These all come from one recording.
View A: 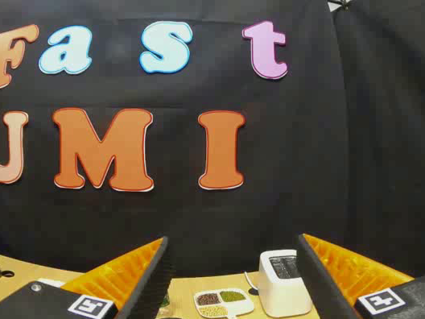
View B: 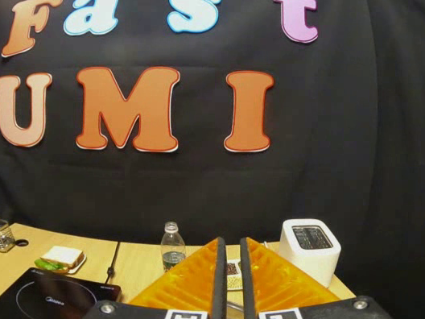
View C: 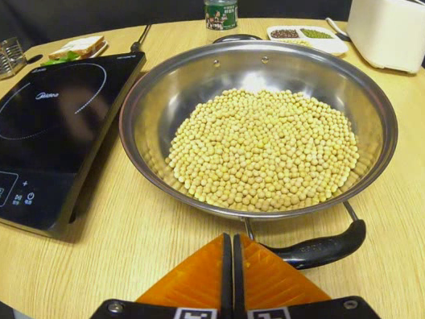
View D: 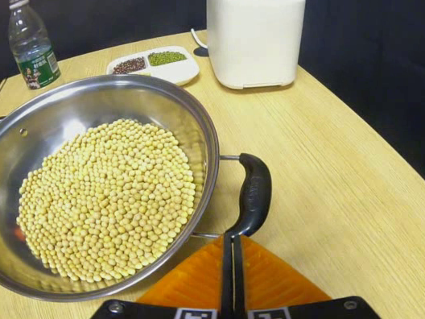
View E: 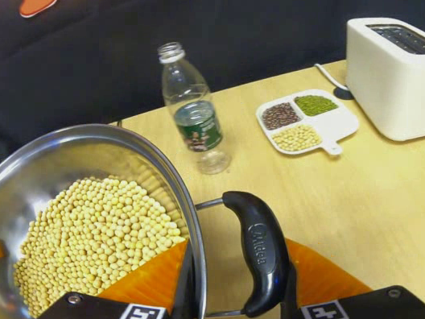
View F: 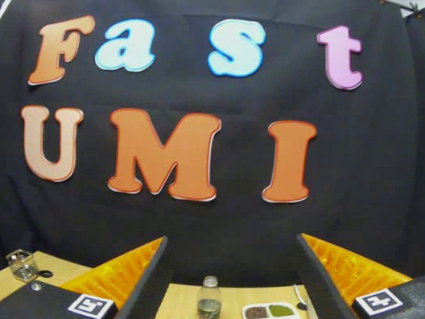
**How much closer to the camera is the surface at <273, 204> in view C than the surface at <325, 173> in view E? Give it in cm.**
13.7cm.

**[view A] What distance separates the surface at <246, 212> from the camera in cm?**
Approximately 93.5cm.

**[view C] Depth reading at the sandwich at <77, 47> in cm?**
Approximately 43.7cm.

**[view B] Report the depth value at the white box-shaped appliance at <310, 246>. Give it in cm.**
Approximately 51.2cm.

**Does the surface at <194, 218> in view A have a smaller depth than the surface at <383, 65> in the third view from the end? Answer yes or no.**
No.

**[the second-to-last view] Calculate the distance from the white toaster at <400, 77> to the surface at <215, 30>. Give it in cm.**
Approximately 43.9cm.

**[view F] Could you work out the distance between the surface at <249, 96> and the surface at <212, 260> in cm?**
Approximately 64.7cm.

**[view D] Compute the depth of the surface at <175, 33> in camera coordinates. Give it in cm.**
Approximately 62.7cm.

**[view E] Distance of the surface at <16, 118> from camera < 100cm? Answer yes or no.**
Yes.

